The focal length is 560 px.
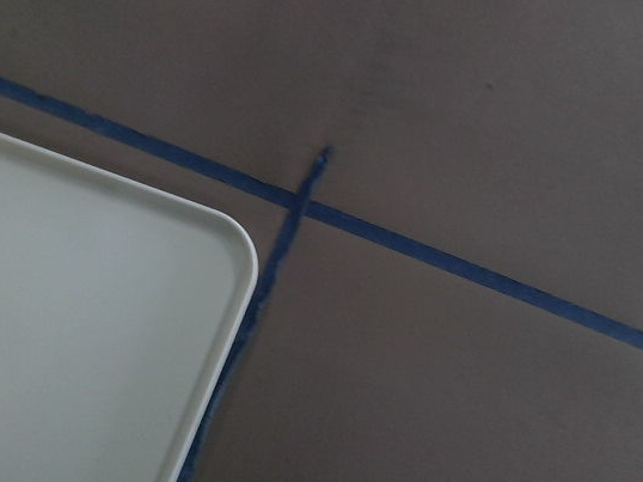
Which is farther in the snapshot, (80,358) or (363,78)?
(363,78)

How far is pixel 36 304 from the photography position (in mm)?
307

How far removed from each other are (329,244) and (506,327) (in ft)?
0.38

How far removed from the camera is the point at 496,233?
33.2 centimetres

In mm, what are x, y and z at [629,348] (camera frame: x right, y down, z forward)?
(182, 64, 331)

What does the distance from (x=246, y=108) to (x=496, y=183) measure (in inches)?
6.10

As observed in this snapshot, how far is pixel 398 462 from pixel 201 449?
0.11 m

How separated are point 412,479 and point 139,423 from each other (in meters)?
0.16

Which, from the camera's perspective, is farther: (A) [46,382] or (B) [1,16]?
(B) [1,16]

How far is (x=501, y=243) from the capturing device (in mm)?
331

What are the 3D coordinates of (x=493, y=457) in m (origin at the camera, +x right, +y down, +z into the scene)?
(0.099, 0.124, 0.319)

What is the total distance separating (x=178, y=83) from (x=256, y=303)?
0.14 meters

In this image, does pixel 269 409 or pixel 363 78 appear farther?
pixel 363 78

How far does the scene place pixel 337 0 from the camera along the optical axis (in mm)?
339

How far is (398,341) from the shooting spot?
0.32m

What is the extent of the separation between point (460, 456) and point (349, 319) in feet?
0.33

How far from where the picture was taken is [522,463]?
0.32 meters

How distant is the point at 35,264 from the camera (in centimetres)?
30.9

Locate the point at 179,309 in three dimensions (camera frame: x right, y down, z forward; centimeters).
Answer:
(-8.0, 3.9, 31.2)

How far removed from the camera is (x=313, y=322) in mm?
319

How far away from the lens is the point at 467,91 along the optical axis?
0.34m
